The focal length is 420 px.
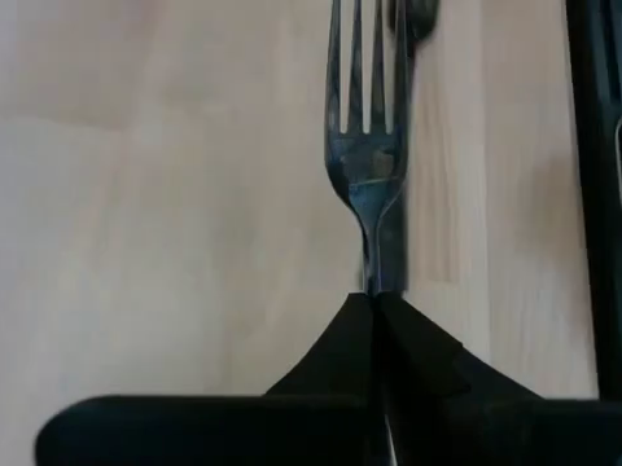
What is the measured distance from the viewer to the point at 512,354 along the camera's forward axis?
154mm

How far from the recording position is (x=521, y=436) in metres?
0.037

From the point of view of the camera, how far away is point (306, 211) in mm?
156

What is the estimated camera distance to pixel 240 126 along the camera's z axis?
0.530 feet

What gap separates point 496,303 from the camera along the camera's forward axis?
0.158 metres

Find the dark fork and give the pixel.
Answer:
(366, 154)

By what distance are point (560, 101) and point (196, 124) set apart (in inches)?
6.42

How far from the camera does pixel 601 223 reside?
172 mm

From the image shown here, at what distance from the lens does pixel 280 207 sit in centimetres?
15.5

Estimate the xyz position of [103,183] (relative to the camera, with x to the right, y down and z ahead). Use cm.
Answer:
(-7.2, -1.7, 14.9)

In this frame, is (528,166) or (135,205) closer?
(135,205)

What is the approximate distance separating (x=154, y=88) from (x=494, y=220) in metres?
0.142

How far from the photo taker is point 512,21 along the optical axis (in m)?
0.197

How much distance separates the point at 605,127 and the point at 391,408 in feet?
0.556

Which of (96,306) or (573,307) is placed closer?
(96,306)

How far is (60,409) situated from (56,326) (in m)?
0.025

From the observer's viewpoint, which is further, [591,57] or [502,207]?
[591,57]

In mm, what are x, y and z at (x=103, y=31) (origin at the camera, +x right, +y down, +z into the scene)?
(-79, -77, 163)
